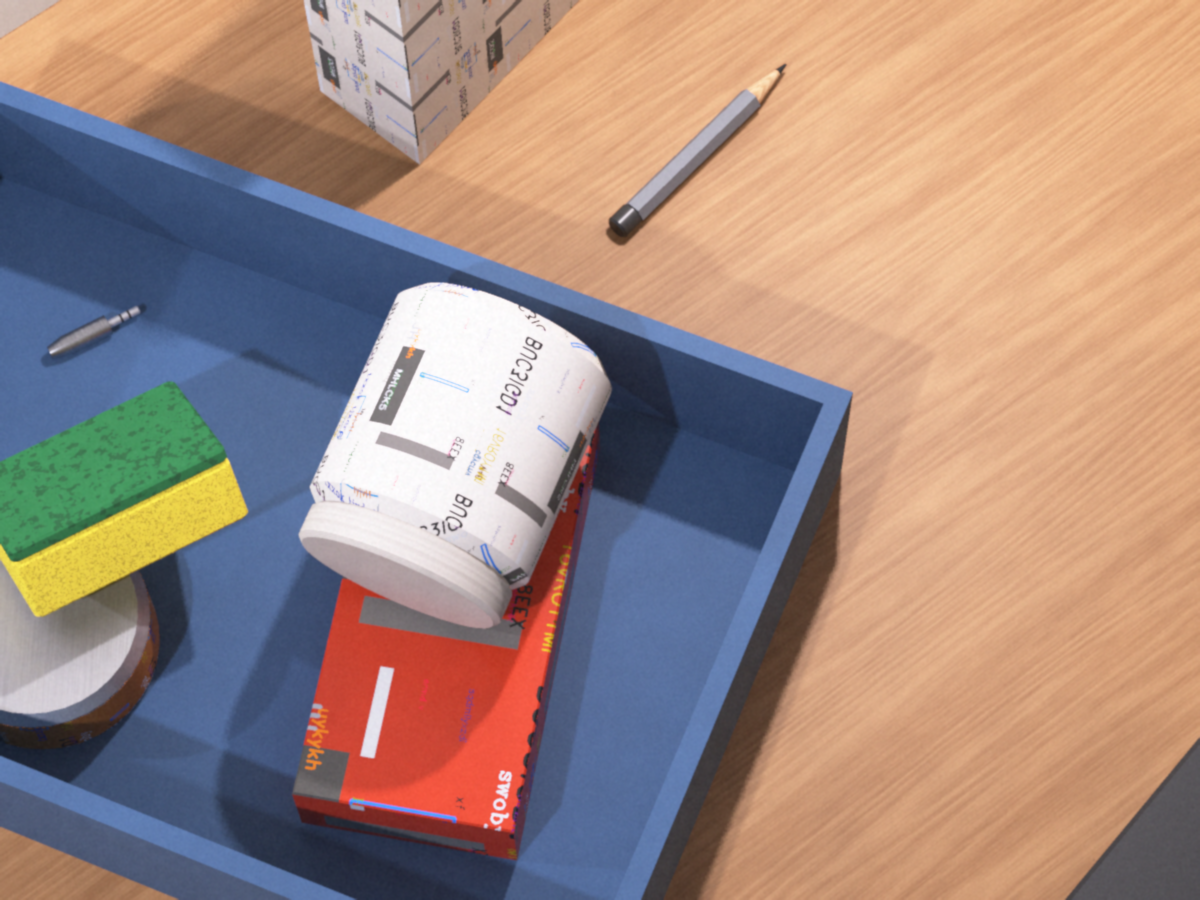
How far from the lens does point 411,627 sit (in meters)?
1.194

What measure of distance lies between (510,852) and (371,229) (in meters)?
0.246

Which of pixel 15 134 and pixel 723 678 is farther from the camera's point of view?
pixel 15 134

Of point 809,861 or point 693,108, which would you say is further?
point 693,108

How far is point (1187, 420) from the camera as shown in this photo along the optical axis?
1.269m

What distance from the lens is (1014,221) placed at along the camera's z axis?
4.286 ft

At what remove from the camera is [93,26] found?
1349 mm

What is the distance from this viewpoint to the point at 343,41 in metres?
1.273

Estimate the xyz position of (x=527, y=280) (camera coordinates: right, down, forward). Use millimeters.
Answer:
(-28, -65, 1214)

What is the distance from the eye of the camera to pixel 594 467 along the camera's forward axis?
49.28 inches

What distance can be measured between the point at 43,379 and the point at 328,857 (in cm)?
23.5

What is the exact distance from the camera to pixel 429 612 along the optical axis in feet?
3.893

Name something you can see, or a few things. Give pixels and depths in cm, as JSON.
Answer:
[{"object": "pencil", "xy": [691, 155], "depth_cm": 130.9}, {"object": "plug", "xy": [88, 334], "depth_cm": 127.8}]

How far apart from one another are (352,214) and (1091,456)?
1.017ft

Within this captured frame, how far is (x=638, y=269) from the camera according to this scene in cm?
129.9

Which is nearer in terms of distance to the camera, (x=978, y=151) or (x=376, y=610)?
(x=376, y=610)

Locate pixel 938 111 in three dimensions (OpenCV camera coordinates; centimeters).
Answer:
(14.3, -14.3, 132.8)

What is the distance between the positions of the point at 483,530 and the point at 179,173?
21.7 centimetres
